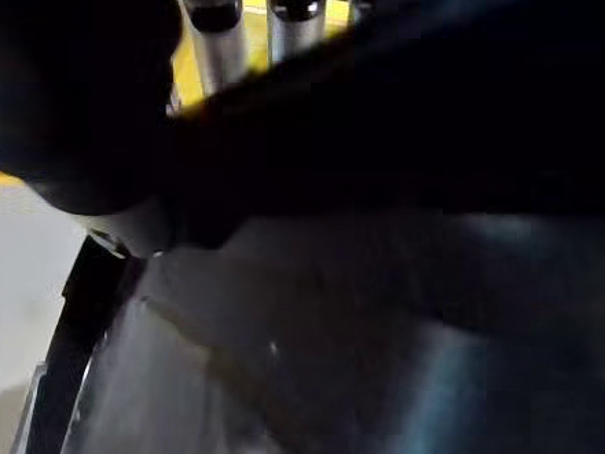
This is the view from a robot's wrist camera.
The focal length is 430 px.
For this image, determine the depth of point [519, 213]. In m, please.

Approx. 0.068 metres.

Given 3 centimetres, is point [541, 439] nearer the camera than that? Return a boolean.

False

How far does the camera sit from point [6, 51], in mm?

Approx. 48 millimetres.

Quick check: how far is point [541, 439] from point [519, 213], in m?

Approx. 0.036 metres.

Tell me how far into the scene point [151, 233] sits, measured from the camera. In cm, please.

Approx. 8.7 centimetres.

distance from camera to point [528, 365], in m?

Approx. 0.075 metres.

